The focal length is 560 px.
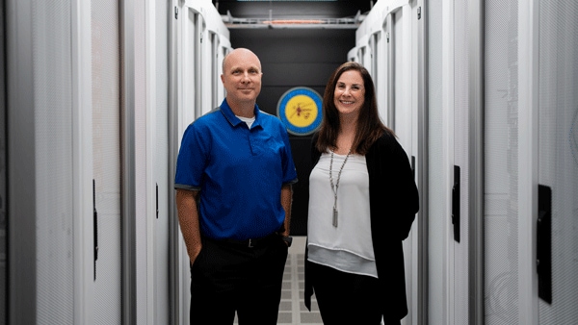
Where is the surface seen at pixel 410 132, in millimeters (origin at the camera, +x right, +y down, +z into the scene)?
(758, -189, 3475)

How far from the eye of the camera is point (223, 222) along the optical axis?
8.25 feet

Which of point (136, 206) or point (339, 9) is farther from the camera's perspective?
point (339, 9)

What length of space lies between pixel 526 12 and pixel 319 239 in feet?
4.11

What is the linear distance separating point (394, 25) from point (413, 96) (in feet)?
3.06

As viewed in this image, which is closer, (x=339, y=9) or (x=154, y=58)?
(x=154, y=58)

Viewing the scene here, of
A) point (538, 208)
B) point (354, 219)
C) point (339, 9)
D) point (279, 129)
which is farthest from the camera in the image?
point (339, 9)

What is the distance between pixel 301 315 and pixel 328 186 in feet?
7.69

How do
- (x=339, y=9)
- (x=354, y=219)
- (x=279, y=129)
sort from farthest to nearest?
(x=339, y=9) → (x=279, y=129) → (x=354, y=219)

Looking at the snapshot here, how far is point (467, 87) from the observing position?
7.54ft

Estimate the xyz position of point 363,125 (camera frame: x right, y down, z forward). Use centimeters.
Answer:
(32, -16, 242)

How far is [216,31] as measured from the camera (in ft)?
18.2

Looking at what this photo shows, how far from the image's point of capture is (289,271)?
5.97 m

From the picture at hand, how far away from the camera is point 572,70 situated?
1330mm

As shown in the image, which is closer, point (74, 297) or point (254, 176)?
point (74, 297)

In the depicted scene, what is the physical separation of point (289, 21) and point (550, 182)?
245 inches

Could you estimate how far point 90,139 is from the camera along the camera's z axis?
1.68 metres

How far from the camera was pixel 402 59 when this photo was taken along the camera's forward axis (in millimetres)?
3771

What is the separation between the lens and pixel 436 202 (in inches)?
115

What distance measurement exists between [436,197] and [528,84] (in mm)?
1439

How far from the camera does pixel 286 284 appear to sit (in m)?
5.44

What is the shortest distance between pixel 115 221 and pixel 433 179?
1679 mm

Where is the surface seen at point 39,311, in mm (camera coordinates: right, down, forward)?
(-595, 354, 1330)
